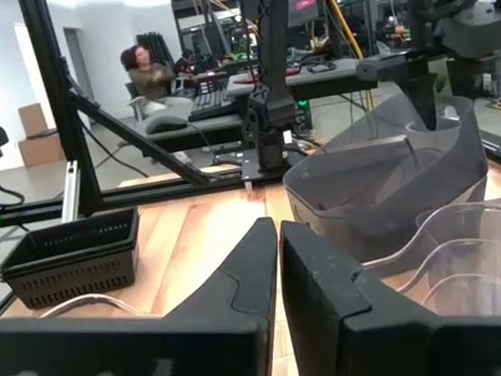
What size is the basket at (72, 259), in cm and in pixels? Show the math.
Physical size: about 15.8 cm
Edges: (0, 278), (136, 246)
Size in pixels = sqrt((136 - 0)^2 + (278 - 246)^2) = 140 px
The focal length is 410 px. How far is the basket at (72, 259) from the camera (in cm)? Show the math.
Distance = focal length * physical size / size in pixels = 410 * 15.8 / 140 = 46.3 cm
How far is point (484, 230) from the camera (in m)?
0.375
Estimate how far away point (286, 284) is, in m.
0.093
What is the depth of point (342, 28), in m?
1.232
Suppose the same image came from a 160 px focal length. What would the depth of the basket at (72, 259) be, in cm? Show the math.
Distance = focal length * physical size / size in pixels = 160 * 15.8 / 140 = 18.1 cm
